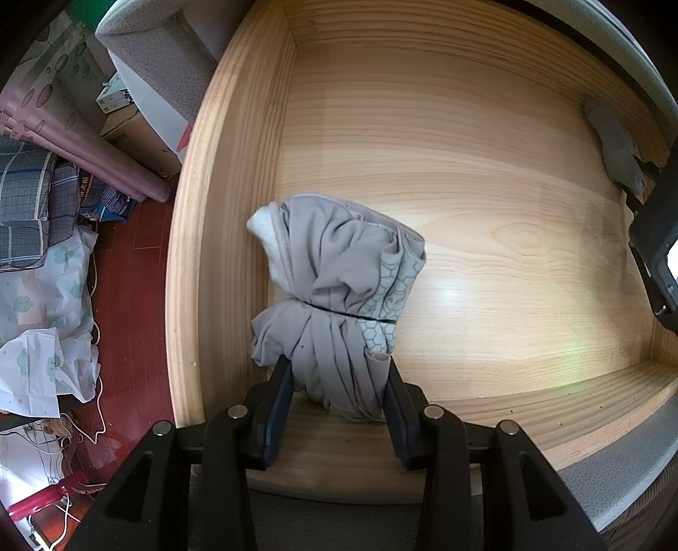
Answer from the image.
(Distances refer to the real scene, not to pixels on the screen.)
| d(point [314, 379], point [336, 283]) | 4.2 cm |
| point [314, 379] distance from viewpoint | 10.5 cm |
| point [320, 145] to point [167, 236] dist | 52.4 cm |
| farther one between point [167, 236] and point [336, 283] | Point [167, 236] |
